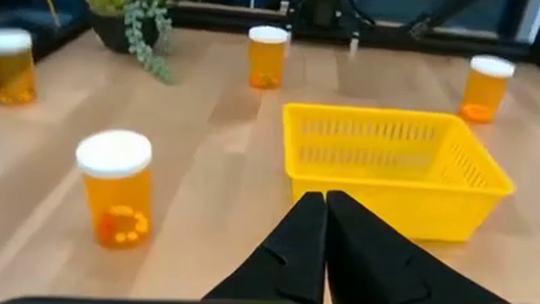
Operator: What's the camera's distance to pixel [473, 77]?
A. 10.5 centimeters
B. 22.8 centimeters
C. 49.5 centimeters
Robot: C. 49.5 centimeters
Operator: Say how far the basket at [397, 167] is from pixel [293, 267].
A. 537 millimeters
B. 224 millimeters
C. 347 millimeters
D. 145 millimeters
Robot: C. 347 millimeters
